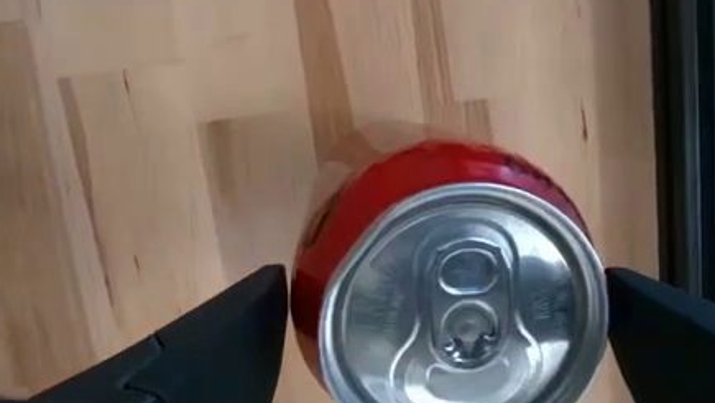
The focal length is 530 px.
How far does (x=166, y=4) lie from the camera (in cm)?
20.1

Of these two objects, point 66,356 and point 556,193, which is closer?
point 556,193

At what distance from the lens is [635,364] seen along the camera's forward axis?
0.089 m

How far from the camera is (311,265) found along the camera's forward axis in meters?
0.099

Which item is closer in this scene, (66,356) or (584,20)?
(584,20)

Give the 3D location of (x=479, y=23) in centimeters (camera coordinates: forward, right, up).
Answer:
(20.5, 4.8, 6.9)

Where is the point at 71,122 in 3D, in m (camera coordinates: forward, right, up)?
(0.209, -0.106, 0.030)

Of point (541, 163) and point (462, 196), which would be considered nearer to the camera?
point (462, 196)

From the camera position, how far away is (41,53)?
0.669 ft

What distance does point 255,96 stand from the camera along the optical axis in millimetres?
208

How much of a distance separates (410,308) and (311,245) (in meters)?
0.022

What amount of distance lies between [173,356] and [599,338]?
0.073m

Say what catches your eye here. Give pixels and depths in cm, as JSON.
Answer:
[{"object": "red can", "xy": [456, 318], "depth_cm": 9.4}]

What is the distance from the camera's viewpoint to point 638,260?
0.737 feet

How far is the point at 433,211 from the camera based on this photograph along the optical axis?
0.300ft

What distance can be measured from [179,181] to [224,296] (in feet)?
0.442

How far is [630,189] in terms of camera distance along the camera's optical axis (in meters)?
0.219

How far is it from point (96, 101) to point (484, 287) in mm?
173
